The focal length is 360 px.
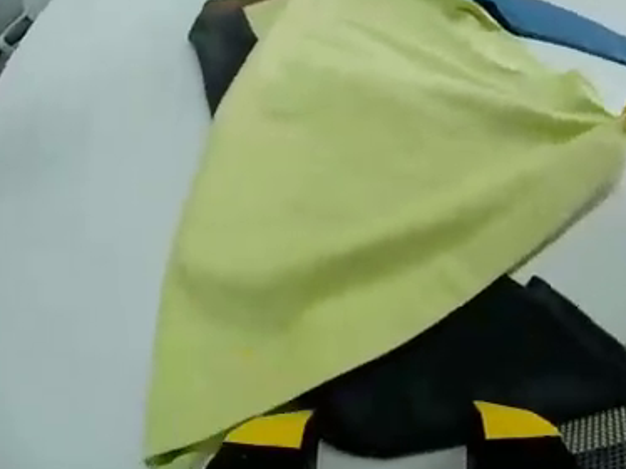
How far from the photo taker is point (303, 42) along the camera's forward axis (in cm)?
22.4

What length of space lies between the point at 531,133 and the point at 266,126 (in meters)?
0.155

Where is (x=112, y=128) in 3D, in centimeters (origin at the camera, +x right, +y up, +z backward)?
(-14.6, 7.6, -21.9)

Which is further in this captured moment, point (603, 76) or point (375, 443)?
point (603, 76)

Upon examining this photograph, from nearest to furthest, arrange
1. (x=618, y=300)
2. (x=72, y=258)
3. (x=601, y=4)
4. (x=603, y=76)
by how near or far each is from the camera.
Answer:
(x=618, y=300), (x=72, y=258), (x=603, y=76), (x=601, y=4)

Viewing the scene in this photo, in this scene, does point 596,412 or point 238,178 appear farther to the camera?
point 238,178

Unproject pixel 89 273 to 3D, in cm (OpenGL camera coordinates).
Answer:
(-12.3, -1.9, -16.6)

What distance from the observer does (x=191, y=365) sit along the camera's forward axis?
0.431ft

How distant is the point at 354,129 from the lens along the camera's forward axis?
0.186m

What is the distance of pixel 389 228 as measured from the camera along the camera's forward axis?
0.517 feet

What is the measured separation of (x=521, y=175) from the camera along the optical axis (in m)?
0.165

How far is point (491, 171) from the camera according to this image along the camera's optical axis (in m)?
0.169

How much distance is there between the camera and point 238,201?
0.538 feet

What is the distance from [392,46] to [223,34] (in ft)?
0.432

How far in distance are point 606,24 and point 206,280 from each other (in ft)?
1.732

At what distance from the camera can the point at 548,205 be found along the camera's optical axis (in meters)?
0.156

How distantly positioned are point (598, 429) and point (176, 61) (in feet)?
1.153

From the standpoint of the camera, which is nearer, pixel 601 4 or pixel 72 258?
pixel 72 258

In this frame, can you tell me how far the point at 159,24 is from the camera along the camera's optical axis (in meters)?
0.293

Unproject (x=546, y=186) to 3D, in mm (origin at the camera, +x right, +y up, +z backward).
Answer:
(124, 28, -161)

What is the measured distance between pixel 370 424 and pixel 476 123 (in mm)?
171

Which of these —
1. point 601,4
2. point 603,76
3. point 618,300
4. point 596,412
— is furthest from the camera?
point 601,4

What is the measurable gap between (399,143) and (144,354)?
164 mm
